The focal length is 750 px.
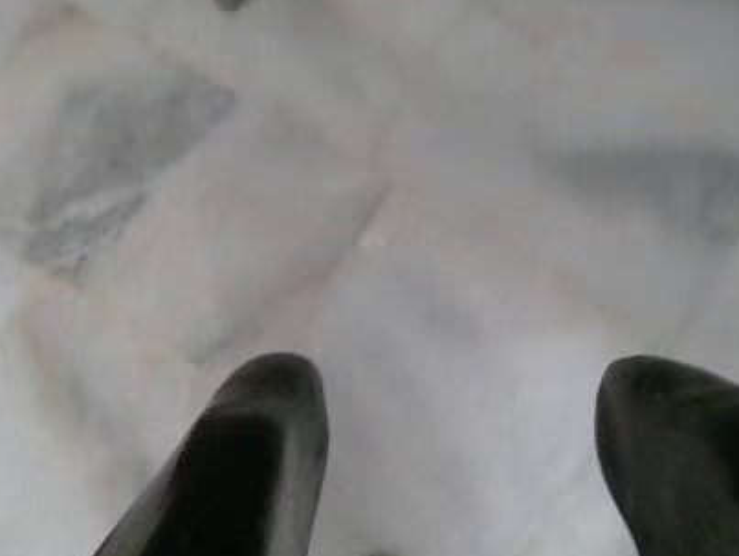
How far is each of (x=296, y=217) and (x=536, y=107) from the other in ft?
0.809

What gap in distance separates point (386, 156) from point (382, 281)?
12.2 cm

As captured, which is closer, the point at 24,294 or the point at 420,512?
the point at 420,512

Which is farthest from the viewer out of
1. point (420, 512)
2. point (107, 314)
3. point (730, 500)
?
point (107, 314)

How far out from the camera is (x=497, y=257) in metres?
0.660

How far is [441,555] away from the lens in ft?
1.961

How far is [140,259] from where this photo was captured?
0.705m

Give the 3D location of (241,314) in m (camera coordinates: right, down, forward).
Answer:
(-0.118, 0.035, 0.677)

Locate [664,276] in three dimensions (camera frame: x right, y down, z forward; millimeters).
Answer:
(251, 0, 638)

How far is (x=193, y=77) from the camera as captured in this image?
0.764 metres

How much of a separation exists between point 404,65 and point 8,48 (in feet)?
1.447

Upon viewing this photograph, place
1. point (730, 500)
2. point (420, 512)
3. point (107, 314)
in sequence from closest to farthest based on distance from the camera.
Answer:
point (730, 500) → point (420, 512) → point (107, 314)

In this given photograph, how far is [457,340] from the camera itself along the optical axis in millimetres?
645

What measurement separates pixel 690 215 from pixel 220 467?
0.660 m

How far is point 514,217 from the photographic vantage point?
2.195 feet

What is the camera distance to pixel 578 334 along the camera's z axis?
63.3 centimetres

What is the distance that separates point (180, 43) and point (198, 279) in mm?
265

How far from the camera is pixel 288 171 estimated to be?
71.2cm

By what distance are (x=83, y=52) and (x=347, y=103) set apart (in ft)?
0.993

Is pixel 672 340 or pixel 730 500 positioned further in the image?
pixel 672 340

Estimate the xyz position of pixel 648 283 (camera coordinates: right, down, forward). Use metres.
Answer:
(0.237, 0.006, 0.637)

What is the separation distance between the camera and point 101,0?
82.2cm
